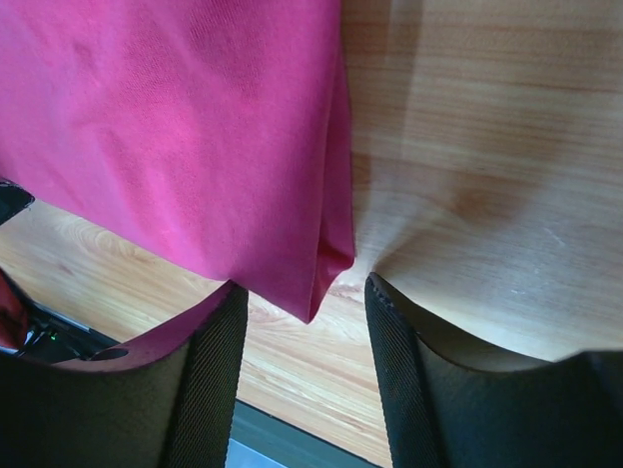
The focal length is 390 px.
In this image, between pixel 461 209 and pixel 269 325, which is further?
pixel 269 325

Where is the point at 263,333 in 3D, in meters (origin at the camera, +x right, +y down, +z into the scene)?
(-0.028, 0.058, 0.227)

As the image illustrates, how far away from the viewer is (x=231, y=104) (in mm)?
106

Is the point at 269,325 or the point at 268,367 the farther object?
the point at 268,367

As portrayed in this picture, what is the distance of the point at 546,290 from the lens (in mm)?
117

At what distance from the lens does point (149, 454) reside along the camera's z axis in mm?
64

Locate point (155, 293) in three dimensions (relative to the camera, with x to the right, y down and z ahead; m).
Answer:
(-0.106, 0.040, 0.262)

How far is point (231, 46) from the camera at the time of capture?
94 millimetres

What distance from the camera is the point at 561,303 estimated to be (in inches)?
4.64

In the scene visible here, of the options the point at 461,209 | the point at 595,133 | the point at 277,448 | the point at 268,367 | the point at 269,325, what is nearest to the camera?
the point at 595,133

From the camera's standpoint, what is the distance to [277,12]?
84 millimetres

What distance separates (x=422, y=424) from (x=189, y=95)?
0.336ft

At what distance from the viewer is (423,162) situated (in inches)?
4.21

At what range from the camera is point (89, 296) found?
33.7cm

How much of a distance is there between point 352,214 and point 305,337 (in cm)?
9.9

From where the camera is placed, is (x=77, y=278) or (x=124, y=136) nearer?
(x=124, y=136)

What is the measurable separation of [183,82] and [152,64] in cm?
1.1

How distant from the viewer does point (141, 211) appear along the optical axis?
0.501 ft

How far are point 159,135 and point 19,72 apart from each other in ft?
0.23

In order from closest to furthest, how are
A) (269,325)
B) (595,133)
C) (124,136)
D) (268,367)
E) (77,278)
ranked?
(595,133), (124,136), (269,325), (268,367), (77,278)

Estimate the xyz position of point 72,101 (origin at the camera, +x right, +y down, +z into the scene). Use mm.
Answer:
(-85, -47, 136)

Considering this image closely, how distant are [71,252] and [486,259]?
28.4 centimetres

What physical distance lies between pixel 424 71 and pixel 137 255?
0.663 feet
